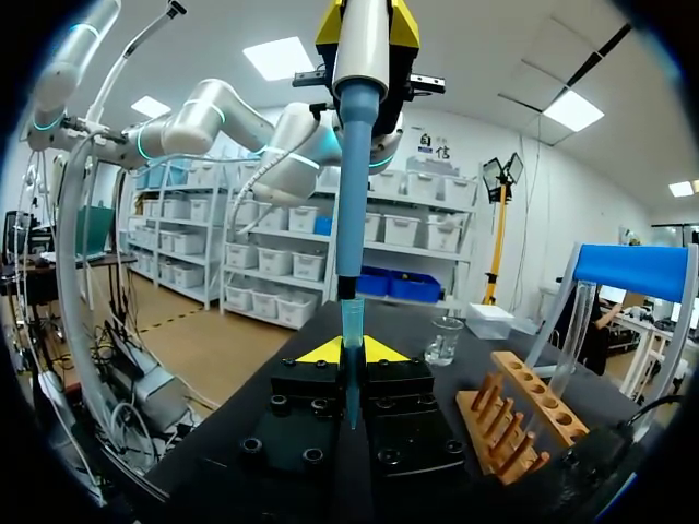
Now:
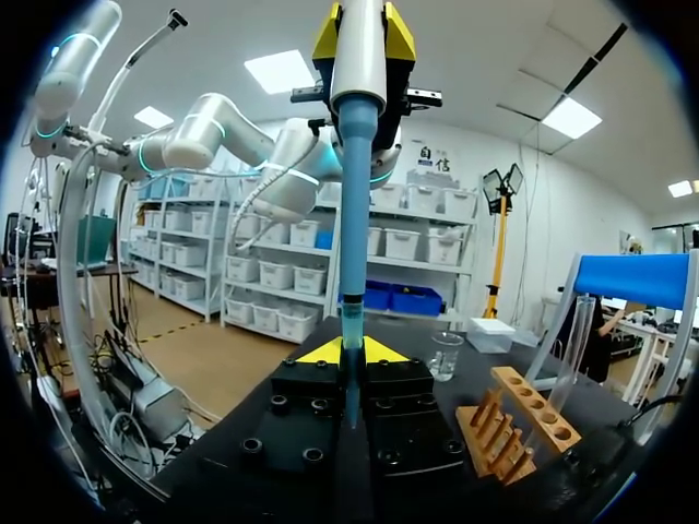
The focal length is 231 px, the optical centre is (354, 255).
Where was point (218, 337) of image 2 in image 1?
[218, 325]
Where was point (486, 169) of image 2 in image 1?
[486, 158]
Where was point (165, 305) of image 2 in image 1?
[164, 293]
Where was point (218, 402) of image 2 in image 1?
[218, 389]
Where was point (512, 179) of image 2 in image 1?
[512, 168]
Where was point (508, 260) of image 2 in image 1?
[507, 249]
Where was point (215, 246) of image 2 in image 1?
[214, 233]
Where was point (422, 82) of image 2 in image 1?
[424, 69]
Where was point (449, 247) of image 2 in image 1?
[448, 234]
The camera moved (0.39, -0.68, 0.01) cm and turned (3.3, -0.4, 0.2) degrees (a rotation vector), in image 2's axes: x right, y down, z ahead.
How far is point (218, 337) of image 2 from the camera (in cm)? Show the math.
Match in image 1: (218, 325)
Lens distortion: too large to triangulate
Estimated depth ≈ 183.0 cm
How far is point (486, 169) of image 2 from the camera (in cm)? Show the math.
Match in image 1: (486, 158)
Lens distortion: too large to triangulate
Estimated depth ≈ 221.2 cm
